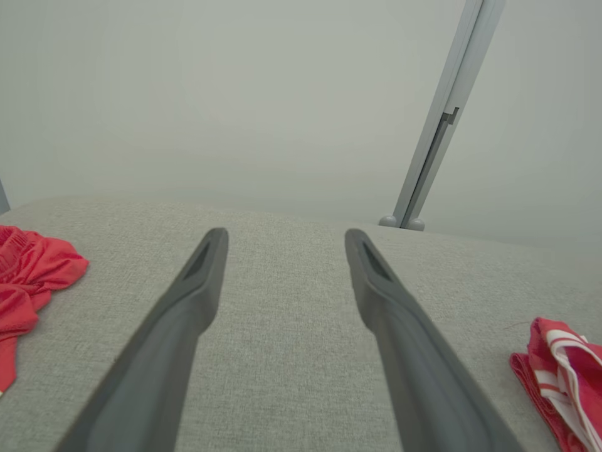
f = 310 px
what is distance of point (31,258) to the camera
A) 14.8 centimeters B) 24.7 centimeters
B
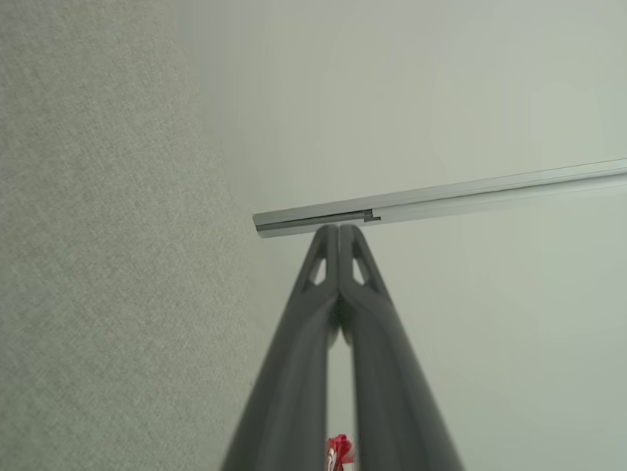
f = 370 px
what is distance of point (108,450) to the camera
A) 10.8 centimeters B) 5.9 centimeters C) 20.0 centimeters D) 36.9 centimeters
C
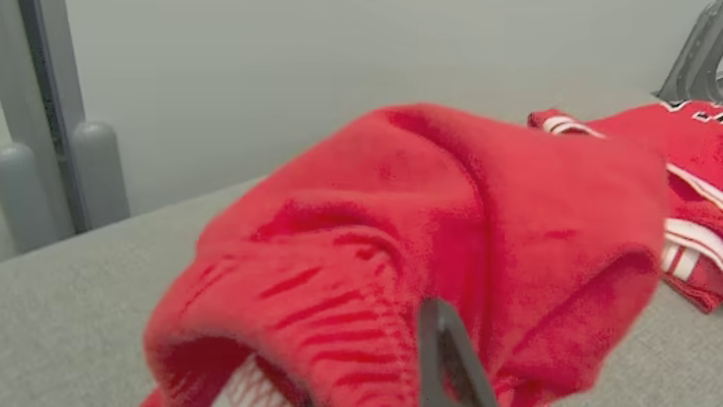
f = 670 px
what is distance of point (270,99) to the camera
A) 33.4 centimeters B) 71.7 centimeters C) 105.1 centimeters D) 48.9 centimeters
B
